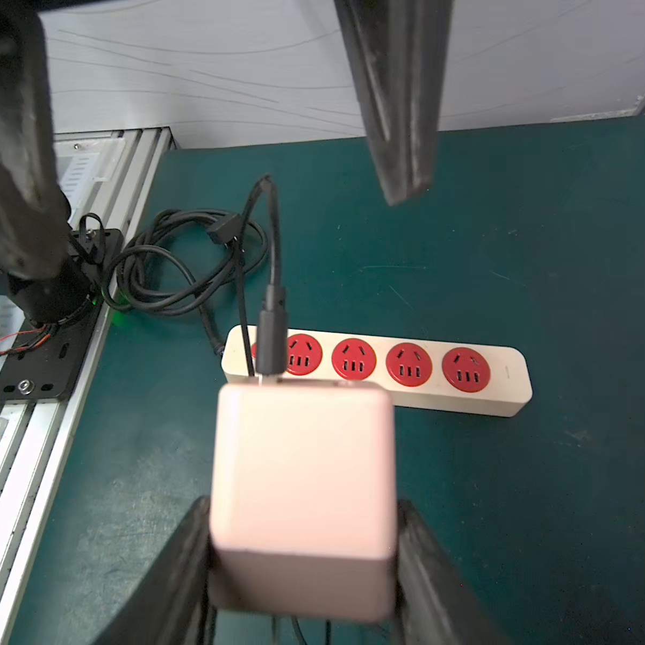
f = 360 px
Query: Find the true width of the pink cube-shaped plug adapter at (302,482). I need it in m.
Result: 0.04 m.
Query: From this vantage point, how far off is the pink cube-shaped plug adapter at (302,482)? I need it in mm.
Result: 81 mm.
